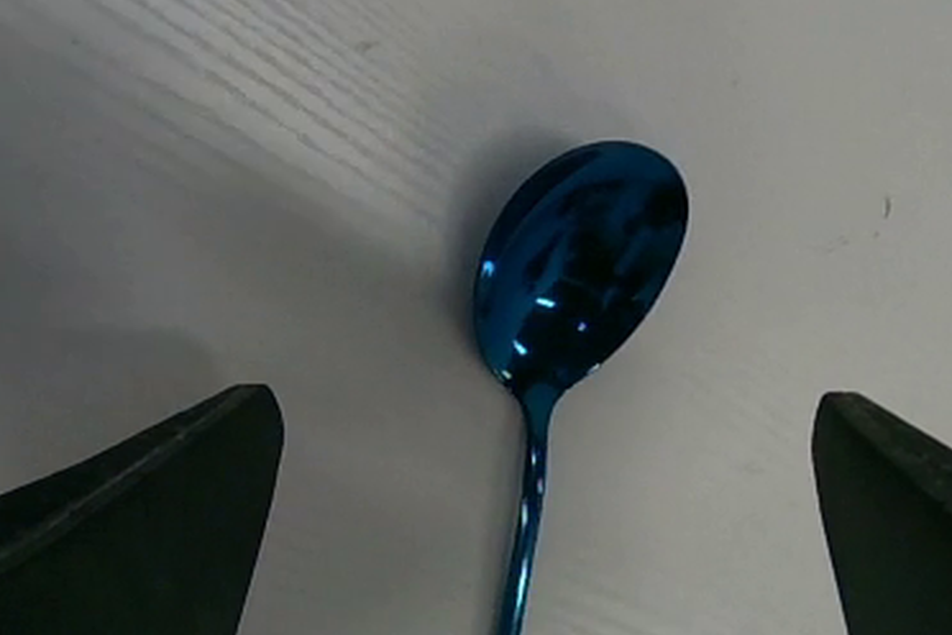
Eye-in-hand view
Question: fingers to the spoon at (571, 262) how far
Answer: approx 31mm

